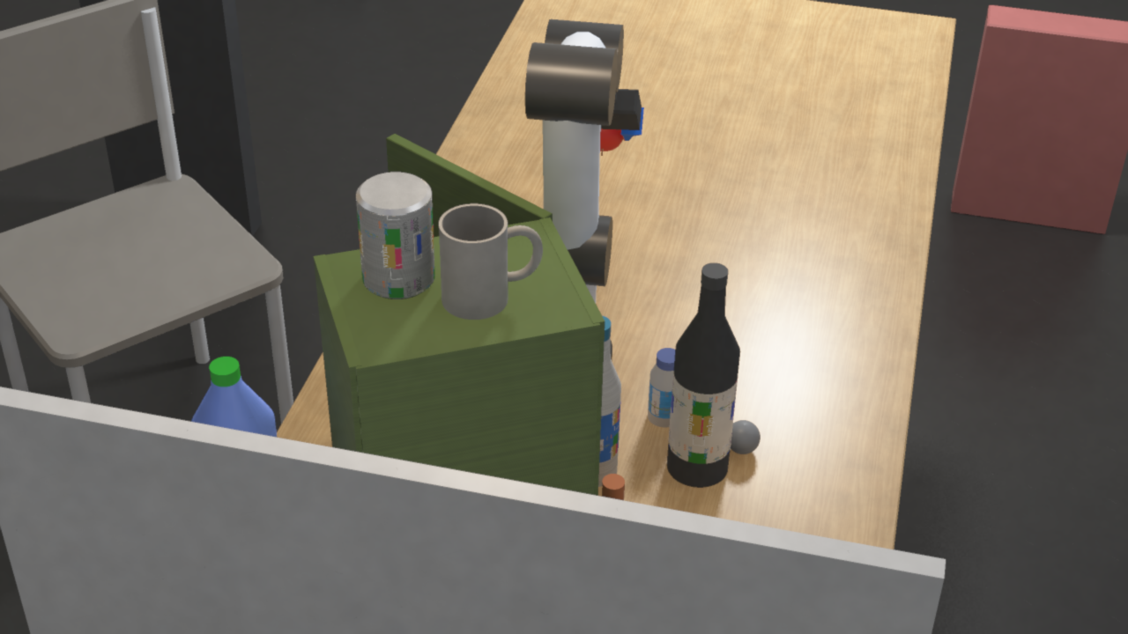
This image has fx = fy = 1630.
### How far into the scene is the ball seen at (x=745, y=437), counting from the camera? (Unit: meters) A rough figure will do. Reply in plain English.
The ball seen at (x=745, y=437) sits about 2.0 m away.

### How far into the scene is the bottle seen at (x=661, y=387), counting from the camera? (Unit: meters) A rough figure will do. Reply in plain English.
The bottle seen at (x=661, y=387) sits about 2.0 m away.

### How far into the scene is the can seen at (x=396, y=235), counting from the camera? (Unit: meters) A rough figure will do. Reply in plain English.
The can seen at (x=396, y=235) sits about 1.6 m away.

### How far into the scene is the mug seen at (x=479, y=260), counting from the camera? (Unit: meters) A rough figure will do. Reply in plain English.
The mug seen at (x=479, y=260) sits about 1.6 m away.

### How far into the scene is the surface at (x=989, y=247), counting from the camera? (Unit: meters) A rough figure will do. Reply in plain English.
The surface at (x=989, y=247) sits about 3.8 m away.

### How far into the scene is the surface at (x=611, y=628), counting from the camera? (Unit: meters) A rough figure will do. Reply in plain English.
The surface at (x=611, y=628) sits about 1.3 m away.

